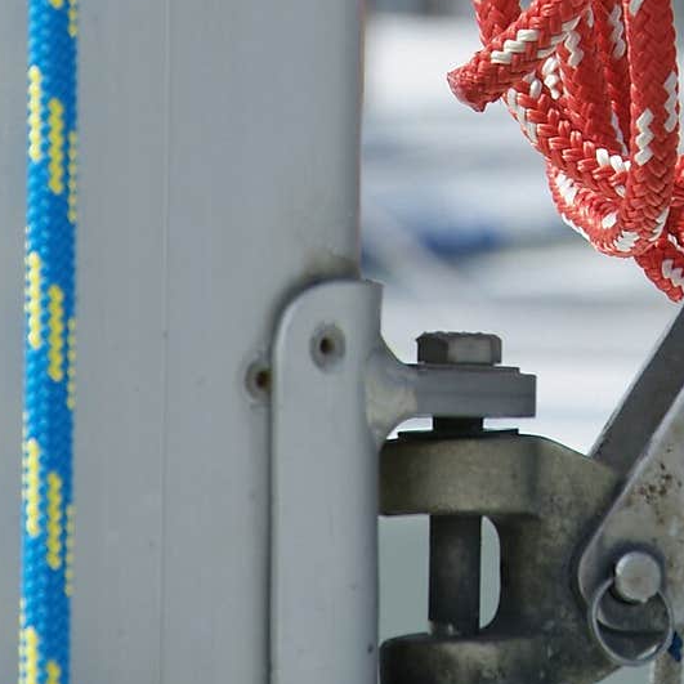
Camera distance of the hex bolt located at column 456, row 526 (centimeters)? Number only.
133

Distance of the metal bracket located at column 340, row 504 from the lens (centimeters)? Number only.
128

